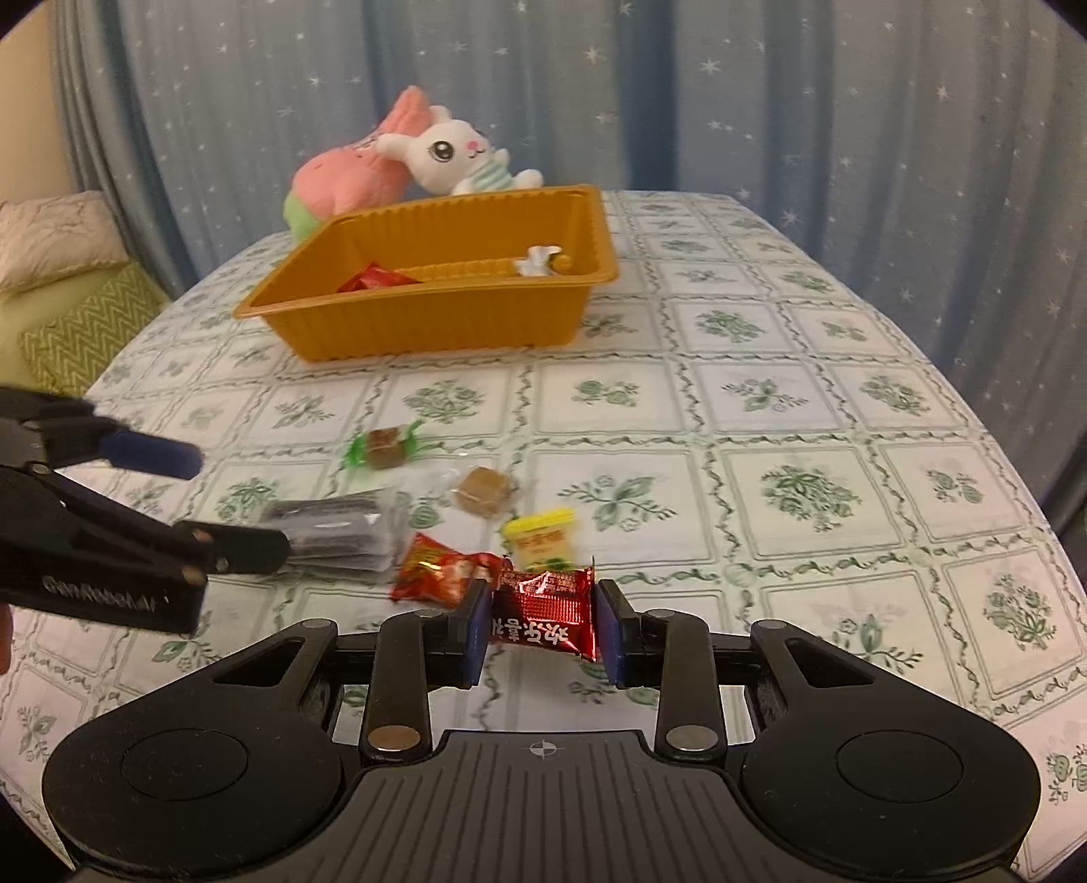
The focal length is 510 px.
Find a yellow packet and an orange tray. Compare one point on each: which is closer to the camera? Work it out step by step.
Yellow packet: at (537, 538), depth ≈ 21.5 cm
Orange tray: at (469, 299), depth ≈ 30.7 cm
Comparison: 21.5 < 30.7
Answer: yellow packet
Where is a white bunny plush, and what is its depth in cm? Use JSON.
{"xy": [450, 157], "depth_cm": 49.8}
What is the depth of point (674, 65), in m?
0.59
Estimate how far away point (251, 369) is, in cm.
37.3
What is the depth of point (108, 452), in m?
0.16
